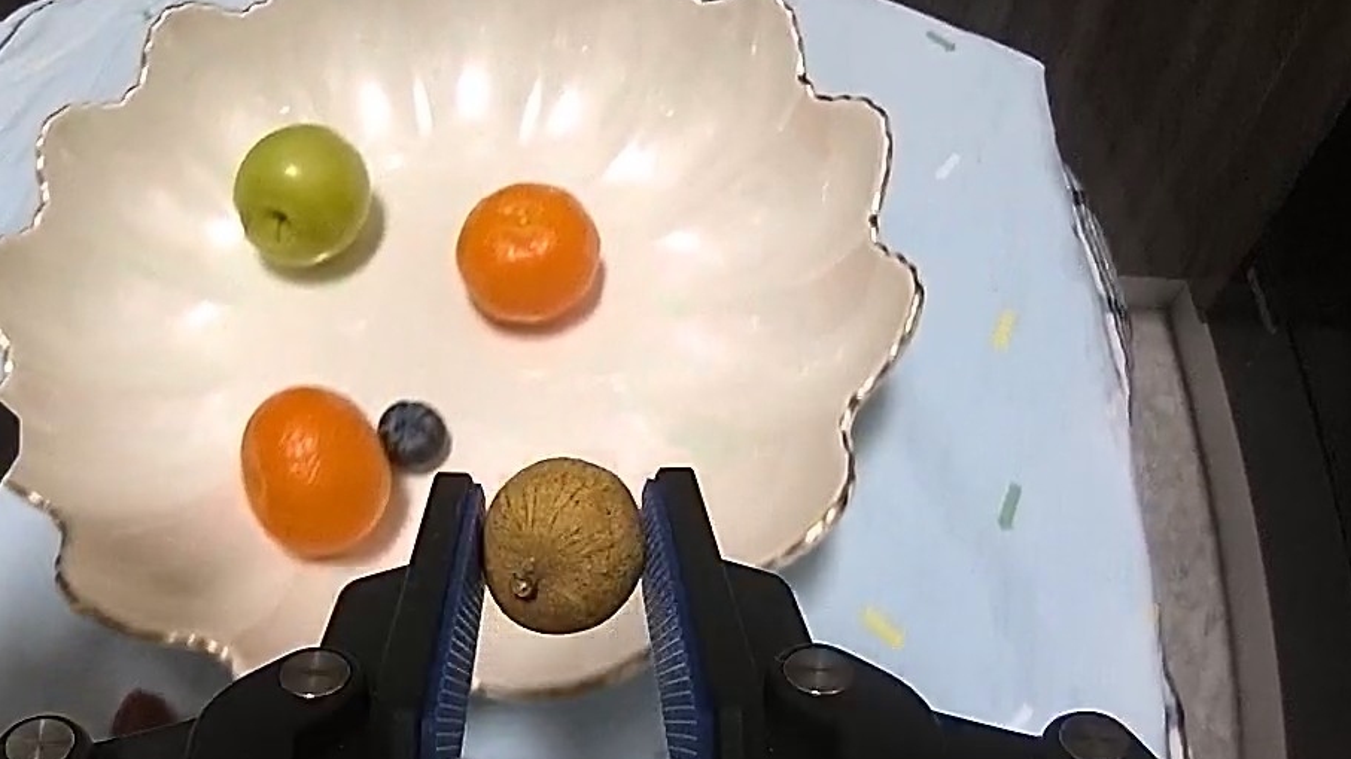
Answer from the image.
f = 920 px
Operator: If the true camera distance of the brown round fruit @ <562, 545> were mistakenly recorded as the distance of the blueberry @ <413, 432>, would the recorded value for the blueberry @ <413, 432> be too high or too low?
[A] too high [B] too low
Robot: [B]
Operator: From the middle of the image, which direction, left or right, should a sideways sweep go so that it meets the green fruit @ <304, 194> on its way to the border?
[A] left [B] right
Robot: [A]
Operator: With depth measured from the camera, does `depth(the blueberry @ <413, 432>) > depth(the brown round fruit @ <562, 545>)` hold?
[A] no [B] yes
Robot: [B]
Operator: Someone named the side of the green fruit @ <304, 194> that the brown round fruit @ <562, 545> is on and got it right. Which side did they name, right or left?
[A] right [B] left
Robot: [A]
